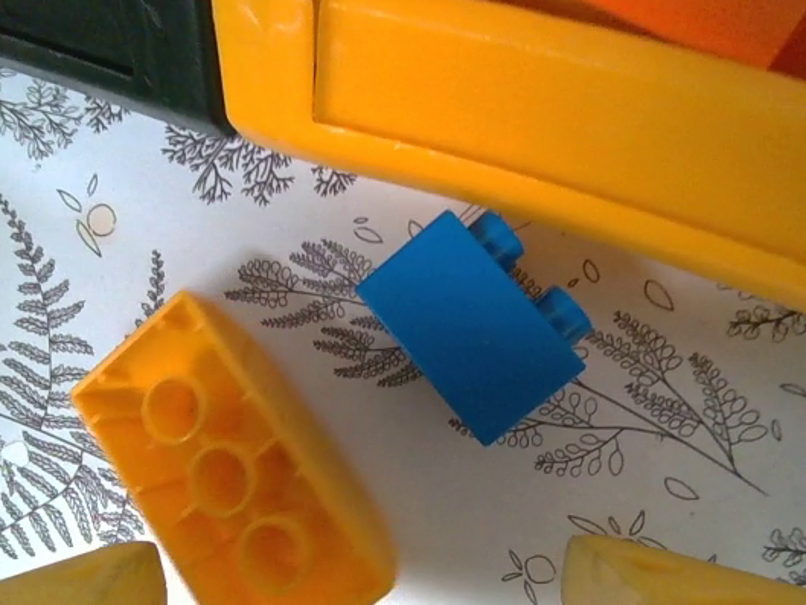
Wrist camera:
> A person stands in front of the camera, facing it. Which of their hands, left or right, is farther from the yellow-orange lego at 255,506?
left
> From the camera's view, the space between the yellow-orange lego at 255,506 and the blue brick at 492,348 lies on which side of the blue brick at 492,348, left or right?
left
